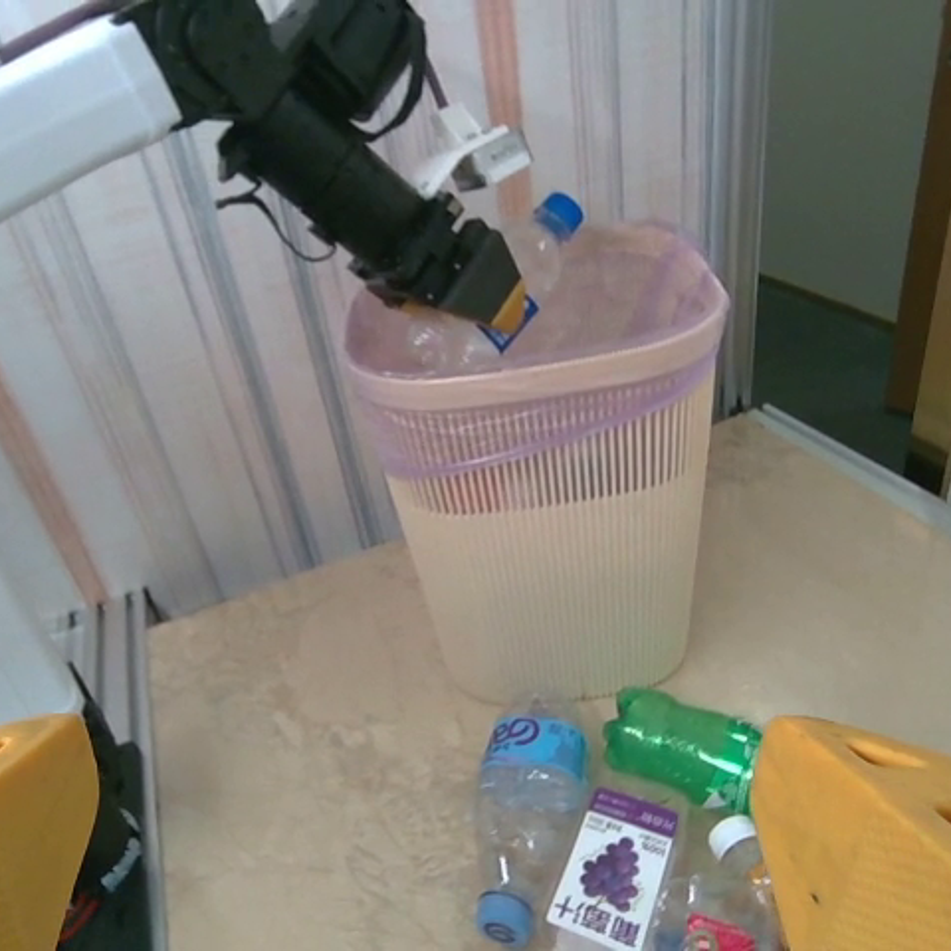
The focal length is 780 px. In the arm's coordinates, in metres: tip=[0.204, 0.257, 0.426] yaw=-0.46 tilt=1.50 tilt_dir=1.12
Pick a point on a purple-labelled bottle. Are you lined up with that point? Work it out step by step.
Purple-labelled bottle: at (611, 872)
Where the gripper would land if lowered vertically: below the picture
Error right in the picture ~ 0.053 m
Error up in the picture ~ 0.205 m
Picture right, in the arm's axes = (cos(yaw), sin(yaw)) = (cos(-0.46), sin(-0.46)) = (0.896, -0.444)
Picture up, in the arm's axes = (-sin(yaw), cos(yaw)) = (0.444, 0.896)
Move = error right * picture right + error up * picture up = 0.053 * (0.896, -0.444) + 0.205 * (0.444, 0.896) = (0.139, 0.160) m
New position = tip + move = (0.204, 0.257) + (0.139, 0.160) = (0.343, 0.417) m
Length of the move = sqrt(0.139**2 + 0.160**2) = 0.212 m
Lined up (within 0.02 m)? 0.212 >= 0.02, so no
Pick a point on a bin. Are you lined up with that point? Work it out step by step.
Bin: at (551, 555)
Where the gripper would land if lowered vertically: below the picture
Error right in the picture ~ 0.046 m
Error up in the picture ~ 0.339 m
Picture right, in the arm's axes = (cos(yaw), sin(yaw)) = (cos(-0.46), sin(-0.46)) = (0.896, -0.444)
Picture up, in the arm's axes = (-sin(yaw), cos(yaw)) = (0.444, 0.896)
Move = error right * picture right + error up * picture up = 0.046 * (0.896, -0.444) + 0.339 * (0.444, 0.896) = (0.192, 0.283) m
New position = tip + move = (0.204, 0.257) + (0.192, 0.283) = (0.396, 0.540) m
Length of the move = sqrt(0.192**2 + 0.283**2) = 0.342 m
Lined up (within 0.02 m)? 0.342 >= 0.02, so no
